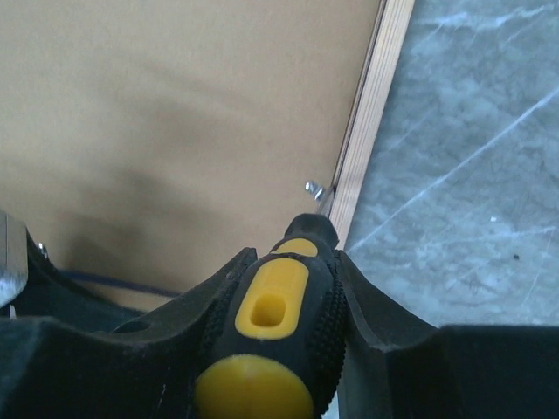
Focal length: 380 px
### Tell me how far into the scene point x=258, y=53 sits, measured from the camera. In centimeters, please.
22.3

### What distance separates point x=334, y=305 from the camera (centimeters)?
8.9

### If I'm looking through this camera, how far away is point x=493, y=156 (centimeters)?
24.3

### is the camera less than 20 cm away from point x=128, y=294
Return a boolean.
false

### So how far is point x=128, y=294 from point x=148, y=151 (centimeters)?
10.8

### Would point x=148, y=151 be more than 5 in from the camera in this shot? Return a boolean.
true

